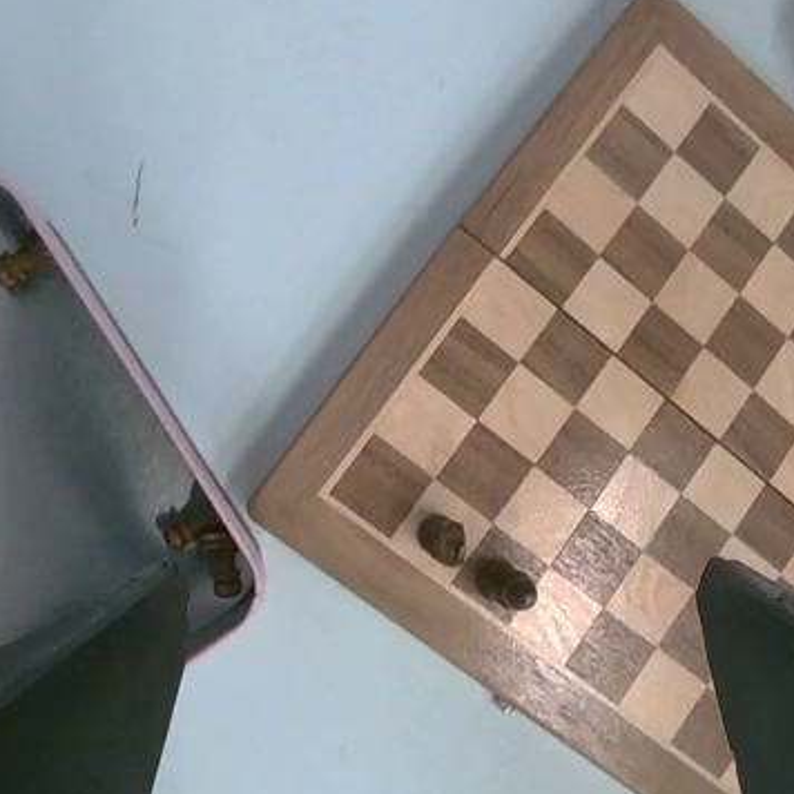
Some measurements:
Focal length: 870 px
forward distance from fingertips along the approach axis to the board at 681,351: 19 centimetres
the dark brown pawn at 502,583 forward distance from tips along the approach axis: 9 centimetres
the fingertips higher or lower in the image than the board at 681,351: lower
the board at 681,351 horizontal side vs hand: right
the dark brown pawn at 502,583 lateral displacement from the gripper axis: right 2 centimetres
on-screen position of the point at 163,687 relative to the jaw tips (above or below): below
